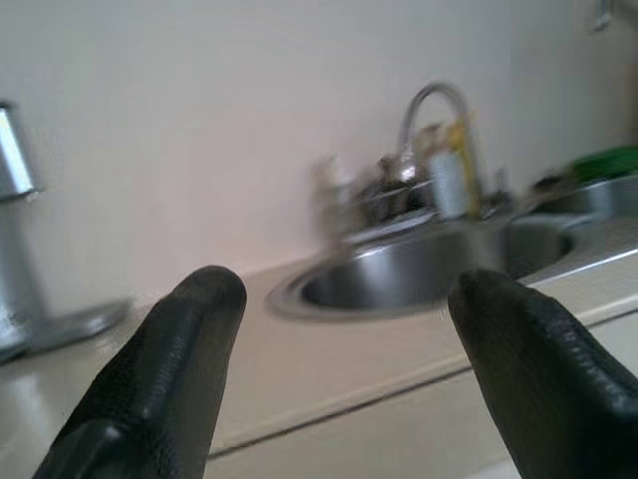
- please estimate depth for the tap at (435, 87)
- 699 mm
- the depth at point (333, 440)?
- 262 mm
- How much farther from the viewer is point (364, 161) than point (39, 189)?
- 144 mm
